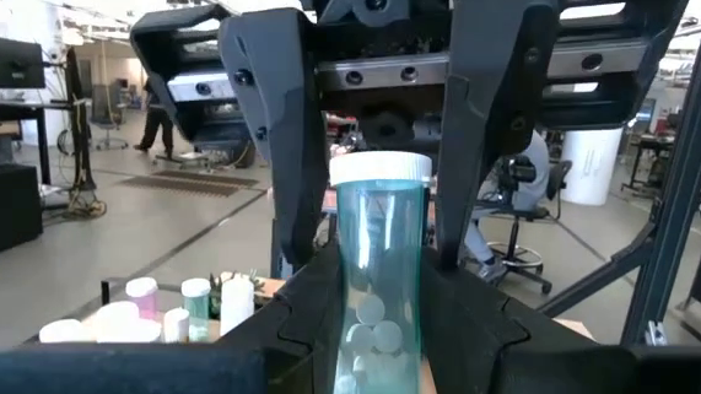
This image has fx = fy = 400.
Question: how far is the spot at pixel (66, 158) from the spot at pixel (582, 255) in real life
Give it in m.
Answer: 5.01 m

Question: Which is at less depth: the spot at pixel (66, 158) or the spot at pixel (555, 333)?
Answer: The spot at pixel (555, 333)

Question: Which of the spot at pixel (416, 171) and the spot at pixel (129, 7) is at the front, depth-wise?
Answer: The spot at pixel (416, 171)

Question: Find the distance between the spot at pixel (59, 154) and the camera. Give it in m.
Answer: 4.06 m

Question: Which one is more distant from the lens: the spot at pixel (582, 255) or the spot at pixel (23, 292)?
Answer: The spot at pixel (582, 255)

